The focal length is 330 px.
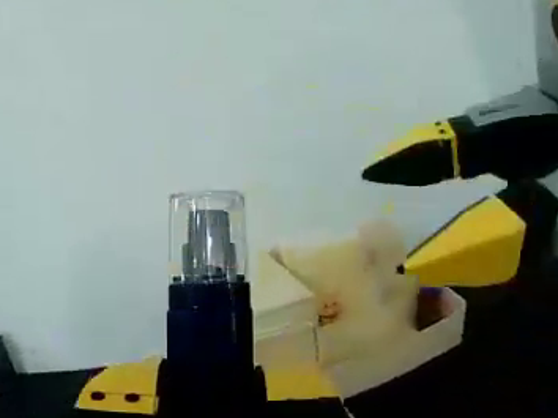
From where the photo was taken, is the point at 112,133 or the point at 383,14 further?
the point at 383,14

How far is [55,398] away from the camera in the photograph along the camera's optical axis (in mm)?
356

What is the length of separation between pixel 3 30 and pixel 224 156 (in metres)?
0.459

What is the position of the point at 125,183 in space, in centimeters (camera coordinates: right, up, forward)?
(-22.3, 3.8, 45.2)

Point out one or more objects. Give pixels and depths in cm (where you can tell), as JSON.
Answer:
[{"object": "black table", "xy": [508, 385]}, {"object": "pale wooden drawer box", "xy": [360, 298], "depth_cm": 44.7}, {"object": "dark cosmetic bottle", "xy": [208, 338], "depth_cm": 9.9}]

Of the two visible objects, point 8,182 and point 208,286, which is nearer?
point 208,286

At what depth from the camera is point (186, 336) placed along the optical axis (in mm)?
98

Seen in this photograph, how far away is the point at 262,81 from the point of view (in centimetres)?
49.3

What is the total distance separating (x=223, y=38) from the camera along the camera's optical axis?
1.549 feet

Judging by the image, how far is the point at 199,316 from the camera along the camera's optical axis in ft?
0.329

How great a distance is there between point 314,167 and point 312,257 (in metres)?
0.151

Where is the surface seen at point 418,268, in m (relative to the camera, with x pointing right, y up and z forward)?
(0.050, -0.020, 0.109)

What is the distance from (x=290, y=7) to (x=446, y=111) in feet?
1.174

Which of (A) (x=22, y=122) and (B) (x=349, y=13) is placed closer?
(A) (x=22, y=122)

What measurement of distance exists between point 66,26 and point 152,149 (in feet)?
0.870

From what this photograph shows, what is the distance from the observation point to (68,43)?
407 millimetres

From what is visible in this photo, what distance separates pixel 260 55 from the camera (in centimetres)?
49.0

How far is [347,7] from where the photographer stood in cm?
52.3
